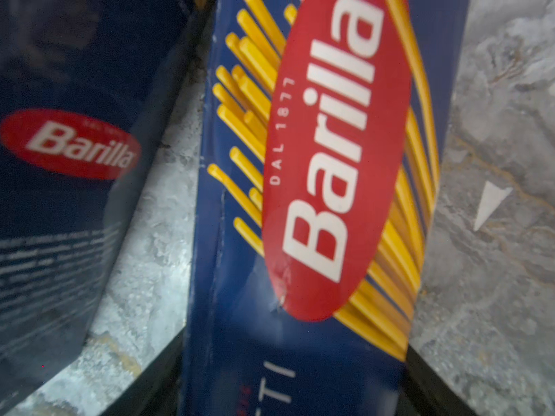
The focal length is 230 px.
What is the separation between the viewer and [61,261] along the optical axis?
0.074m

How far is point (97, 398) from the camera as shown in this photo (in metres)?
0.113

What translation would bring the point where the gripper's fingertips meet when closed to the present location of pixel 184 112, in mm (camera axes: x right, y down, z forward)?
(-41, -88, 6)

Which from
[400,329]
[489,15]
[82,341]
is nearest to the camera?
[400,329]

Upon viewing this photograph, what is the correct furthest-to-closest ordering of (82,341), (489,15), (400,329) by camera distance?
(82,341) → (489,15) → (400,329)

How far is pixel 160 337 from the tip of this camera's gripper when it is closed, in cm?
5.5

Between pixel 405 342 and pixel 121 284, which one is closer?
pixel 405 342

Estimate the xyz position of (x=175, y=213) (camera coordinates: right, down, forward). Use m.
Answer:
(-0.045, 0.002, 0.104)

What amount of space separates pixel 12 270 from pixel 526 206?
0.555 feet

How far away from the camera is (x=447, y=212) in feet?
0.302

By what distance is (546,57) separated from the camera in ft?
0.280

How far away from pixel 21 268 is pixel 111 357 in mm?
69

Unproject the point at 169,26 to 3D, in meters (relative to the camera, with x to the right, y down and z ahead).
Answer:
(-0.034, -0.053, 0.072)

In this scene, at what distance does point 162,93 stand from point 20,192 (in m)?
0.050

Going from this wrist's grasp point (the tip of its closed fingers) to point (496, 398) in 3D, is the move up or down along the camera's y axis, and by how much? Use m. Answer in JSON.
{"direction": "down", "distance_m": 0.024}

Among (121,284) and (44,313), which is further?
(121,284)

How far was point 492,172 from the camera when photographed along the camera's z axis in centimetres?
9.0

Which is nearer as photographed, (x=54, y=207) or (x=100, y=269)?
(x=54, y=207)

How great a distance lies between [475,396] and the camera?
0.312ft

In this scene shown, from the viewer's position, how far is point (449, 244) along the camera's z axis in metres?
0.093

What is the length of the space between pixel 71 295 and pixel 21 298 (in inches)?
0.73

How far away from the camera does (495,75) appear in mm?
88

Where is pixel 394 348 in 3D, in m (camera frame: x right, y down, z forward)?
(0.031, 0.035, 0.061)

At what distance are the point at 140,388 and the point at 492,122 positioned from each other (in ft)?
0.476

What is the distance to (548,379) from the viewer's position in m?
0.092

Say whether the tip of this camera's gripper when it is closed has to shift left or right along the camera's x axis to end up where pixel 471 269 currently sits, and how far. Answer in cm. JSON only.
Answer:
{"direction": "right", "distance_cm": 7.7}

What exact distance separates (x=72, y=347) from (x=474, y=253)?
0.172 m
